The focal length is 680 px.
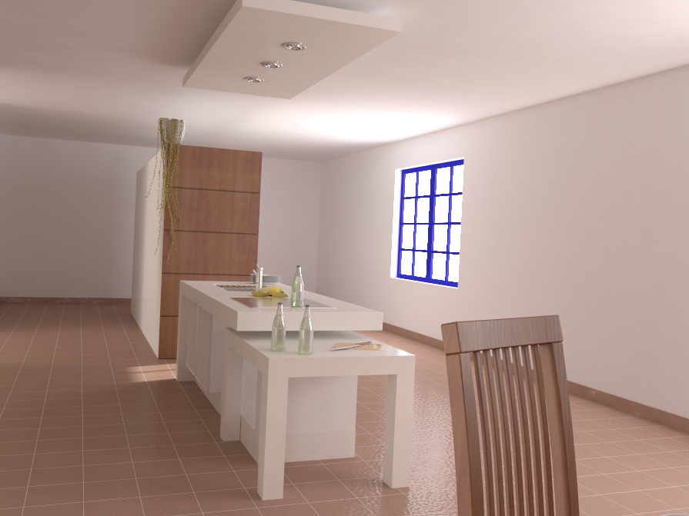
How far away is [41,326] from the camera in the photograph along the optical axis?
26.2 ft

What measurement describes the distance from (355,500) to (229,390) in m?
1.11

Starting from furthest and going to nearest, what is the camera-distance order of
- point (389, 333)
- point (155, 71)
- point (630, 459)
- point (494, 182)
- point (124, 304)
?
point (124, 304) > point (389, 333) > point (494, 182) > point (155, 71) > point (630, 459)

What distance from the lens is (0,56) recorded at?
5.26 meters

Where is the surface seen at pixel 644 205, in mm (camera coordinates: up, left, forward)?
(384, -2199, 5035)

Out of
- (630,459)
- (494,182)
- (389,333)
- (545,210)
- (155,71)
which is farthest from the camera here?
(389,333)

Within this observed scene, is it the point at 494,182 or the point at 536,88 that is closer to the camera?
the point at 536,88

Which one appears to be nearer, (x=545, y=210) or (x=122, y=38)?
(x=122, y=38)

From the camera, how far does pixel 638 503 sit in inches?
130

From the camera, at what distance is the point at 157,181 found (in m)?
6.98

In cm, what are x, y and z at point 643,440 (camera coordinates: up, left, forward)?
(-116, -191, 441)

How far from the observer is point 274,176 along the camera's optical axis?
11490 millimetres

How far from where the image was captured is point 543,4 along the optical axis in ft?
11.9

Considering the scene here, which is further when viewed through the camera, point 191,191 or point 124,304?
point 124,304

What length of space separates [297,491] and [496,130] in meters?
4.67

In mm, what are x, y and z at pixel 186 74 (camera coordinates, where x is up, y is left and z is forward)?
(1425, 1223, 5244)

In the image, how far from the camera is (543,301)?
6091 millimetres

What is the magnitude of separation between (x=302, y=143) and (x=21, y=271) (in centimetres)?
466

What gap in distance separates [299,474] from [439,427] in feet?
4.34

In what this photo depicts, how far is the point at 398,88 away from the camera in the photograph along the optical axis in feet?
19.1

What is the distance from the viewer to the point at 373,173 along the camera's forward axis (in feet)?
31.7

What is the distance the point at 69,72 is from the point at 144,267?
9.30ft

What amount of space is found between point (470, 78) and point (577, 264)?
5.79 feet
